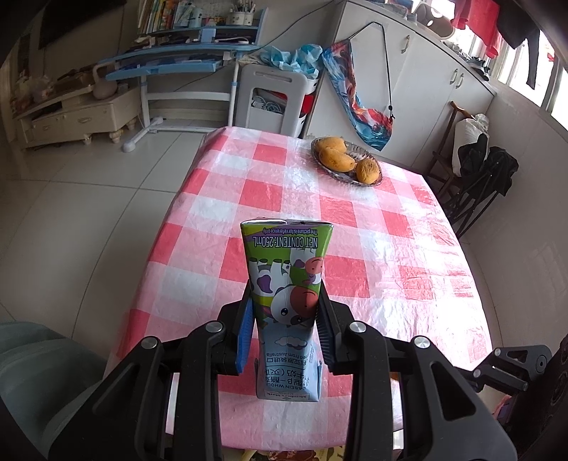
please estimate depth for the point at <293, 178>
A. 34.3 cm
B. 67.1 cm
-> A
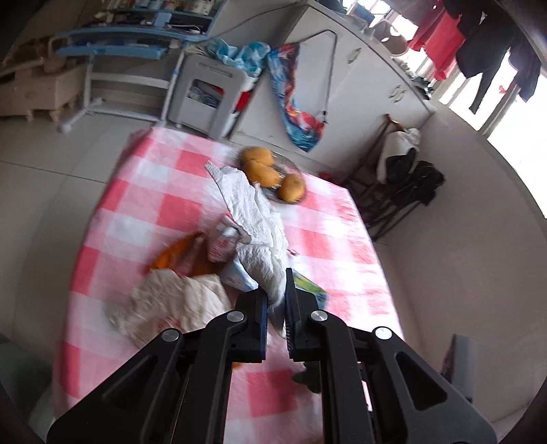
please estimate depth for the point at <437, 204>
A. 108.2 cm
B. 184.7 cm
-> A
